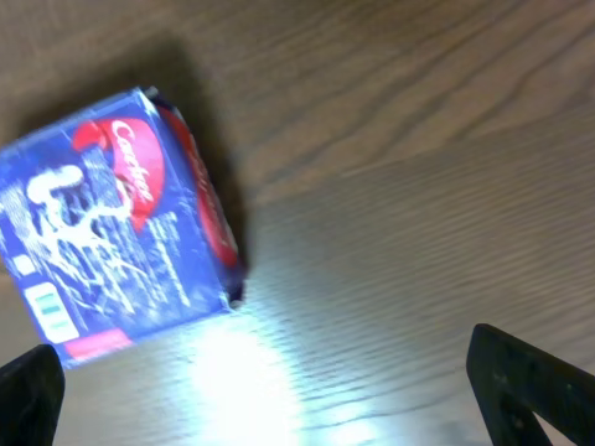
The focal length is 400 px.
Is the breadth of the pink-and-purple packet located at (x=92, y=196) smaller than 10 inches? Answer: yes
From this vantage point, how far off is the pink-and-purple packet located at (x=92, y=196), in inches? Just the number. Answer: 7.9
